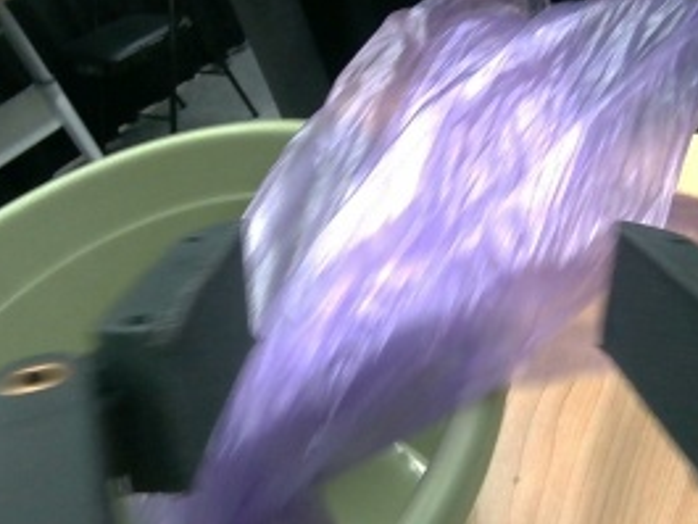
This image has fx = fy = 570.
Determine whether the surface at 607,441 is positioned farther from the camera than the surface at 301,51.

no

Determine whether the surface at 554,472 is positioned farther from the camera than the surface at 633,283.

yes

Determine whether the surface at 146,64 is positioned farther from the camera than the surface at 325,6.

yes

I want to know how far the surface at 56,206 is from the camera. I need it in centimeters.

The camera is 24.3 cm from the surface at 56,206.

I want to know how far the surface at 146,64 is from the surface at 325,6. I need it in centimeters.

104.2 cm or so.

